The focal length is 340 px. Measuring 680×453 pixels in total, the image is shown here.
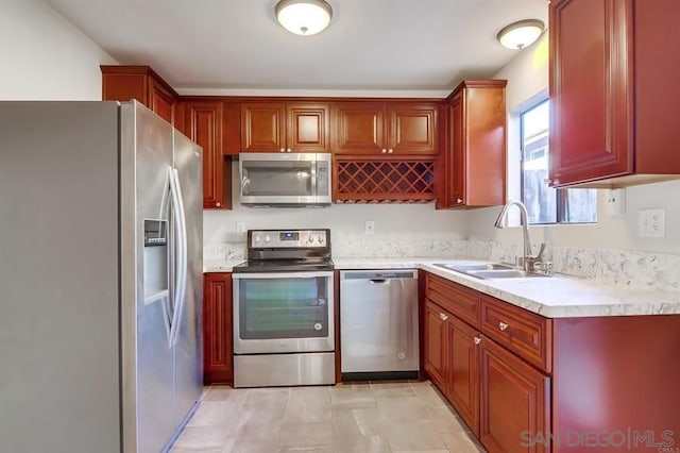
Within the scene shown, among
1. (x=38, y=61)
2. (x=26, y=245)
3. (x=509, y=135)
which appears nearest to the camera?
(x=26, y=245)

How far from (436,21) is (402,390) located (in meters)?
2.43

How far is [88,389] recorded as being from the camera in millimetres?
1438

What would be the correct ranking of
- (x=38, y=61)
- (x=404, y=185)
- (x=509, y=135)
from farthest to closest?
(x=404, y=185) → (x=509, y=135) → (x=38, y=61)

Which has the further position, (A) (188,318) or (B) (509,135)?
(B) (509,135)

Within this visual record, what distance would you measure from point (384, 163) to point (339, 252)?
91 cm

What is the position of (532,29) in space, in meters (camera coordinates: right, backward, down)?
(1.14, -2.02, -1.17)

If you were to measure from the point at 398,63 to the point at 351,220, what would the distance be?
137 centimetres

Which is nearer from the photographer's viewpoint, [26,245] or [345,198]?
[26,245]

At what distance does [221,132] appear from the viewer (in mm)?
2820

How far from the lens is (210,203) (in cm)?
282

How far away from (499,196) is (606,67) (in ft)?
4.65

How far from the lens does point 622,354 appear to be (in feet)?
3.87

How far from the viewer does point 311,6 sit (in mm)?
1759

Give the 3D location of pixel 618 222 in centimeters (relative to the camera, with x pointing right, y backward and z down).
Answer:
(132, -161, -2)

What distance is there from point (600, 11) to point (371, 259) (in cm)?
211

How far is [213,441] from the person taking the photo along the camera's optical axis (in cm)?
190

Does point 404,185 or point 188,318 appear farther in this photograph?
point 404,185

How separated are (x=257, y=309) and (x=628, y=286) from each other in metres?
2.16

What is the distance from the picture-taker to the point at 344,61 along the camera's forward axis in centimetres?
250

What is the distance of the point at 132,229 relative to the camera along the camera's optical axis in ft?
4.72

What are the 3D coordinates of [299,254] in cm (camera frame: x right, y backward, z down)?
(-36, -300, 25)

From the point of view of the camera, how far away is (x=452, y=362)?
206 centimetres
